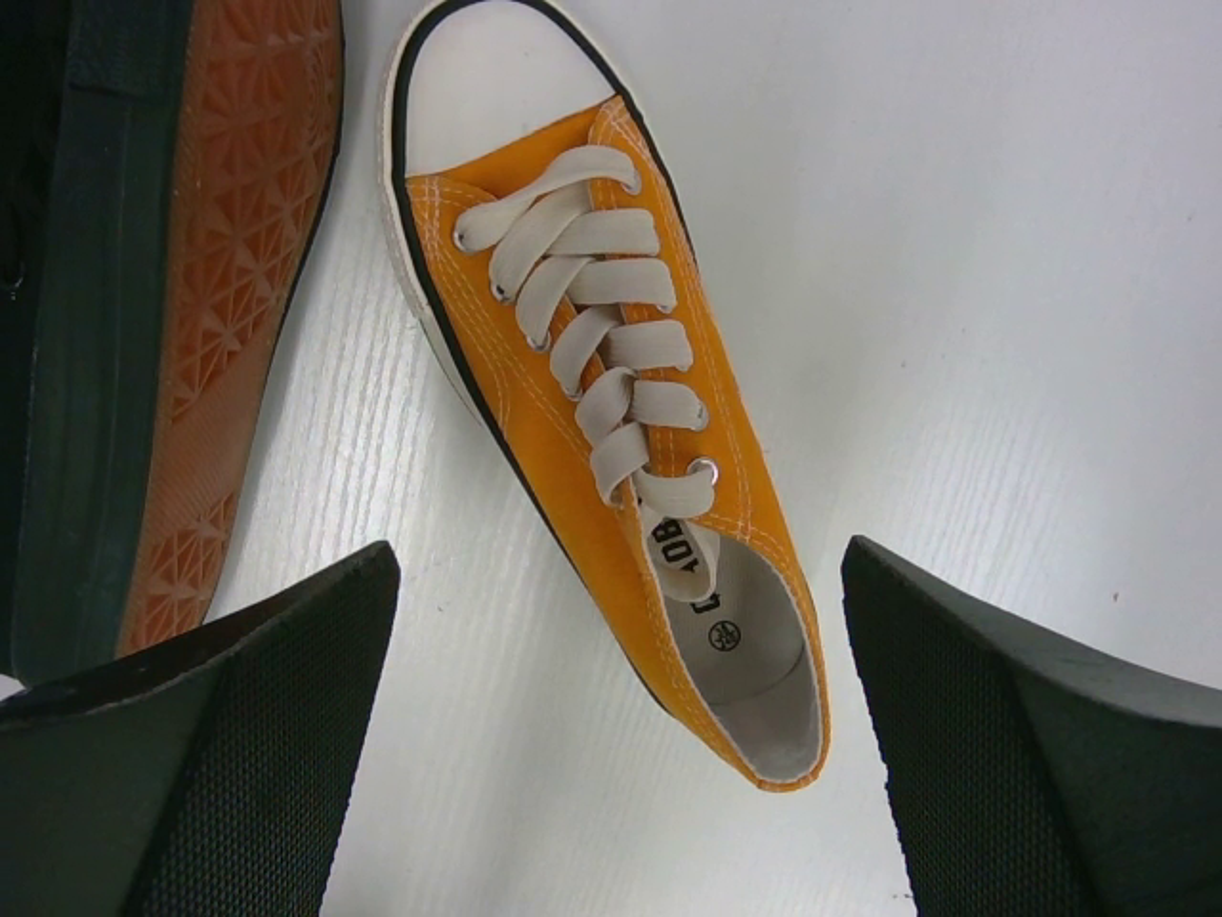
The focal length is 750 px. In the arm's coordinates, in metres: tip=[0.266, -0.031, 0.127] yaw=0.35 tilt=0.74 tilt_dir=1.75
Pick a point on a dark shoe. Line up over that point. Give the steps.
Dark shoe: at (197, 142)
Going straight down, the gripper lands at: (581, 490)
Gap right in the image ≈ -0.083 m
Gap up in the image ≈ 0.084 m
Image right, in the arm's axes = (cos(yaw), sin(yaw)) = (cos(0.35), sin(0.35)) = (0.939, 0.343)
Image up, in the arm's axes = (-sin(yaw), cos(yaw)) = (-0.343, 0.939)
Move = gap right × image right + gap up × image up = -0.083 × (0.939, 0.343) + 0.084 × (-0.343, 0.939) = (-0.107, 0.050) m
Target = tip + move = (0.266, -0.031) + (-0.107, 0.050) = (0.159, 0.019) m
Length of the move = √((-0.107)² + 0.050²) = 0.118 m
Lined up before the move (within 0.02 m)? 0.118 ≥ 0.02, so no
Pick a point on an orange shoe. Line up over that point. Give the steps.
Orange shoe: at (541, 247)
Going straight down, the gripper lands at: (581, 490)
Gap right in the image ≈ -0.010 m
Gap up in the image ≈ 0.068 m
Image right, in the arm's axes = (cos(yaw), sin(yaw)) = (cos(0.35), sin(0.35)) = (0.939, 0.343)
Image up, in the arm's axes = (-sin(yaw), cos(yaw)) = (-0.343, 0.939)
Move = gap right × image right + gap up × image up = -0.010 × (0.939, 0.343) + 0.068 × (-0.343, 0.939) = (-0.033, 0.060) m
Target = tip + move = (0.266, -0.031) + (-0.033, 0.060) = (0.233, 0.029) m
Length of the move = √((-0.033)² + 0.060²) = 0.068 m
Lined up before the move (within 0.02 m)? 0.068 ≥ 0.02, so no
